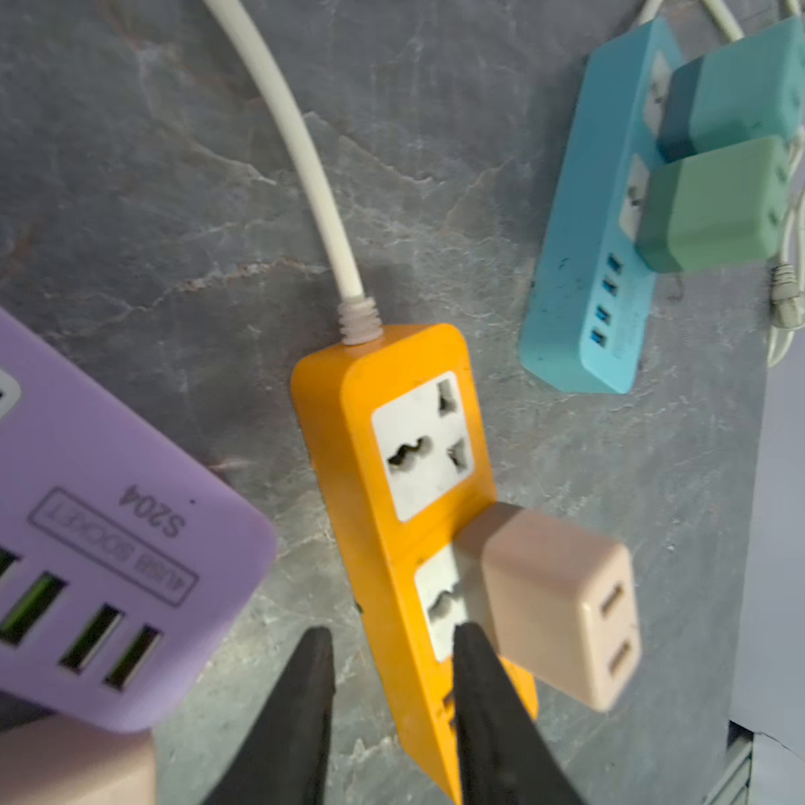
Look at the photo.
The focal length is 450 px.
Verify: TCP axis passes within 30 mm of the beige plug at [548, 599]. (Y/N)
N
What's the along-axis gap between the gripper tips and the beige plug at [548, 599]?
0.022 m
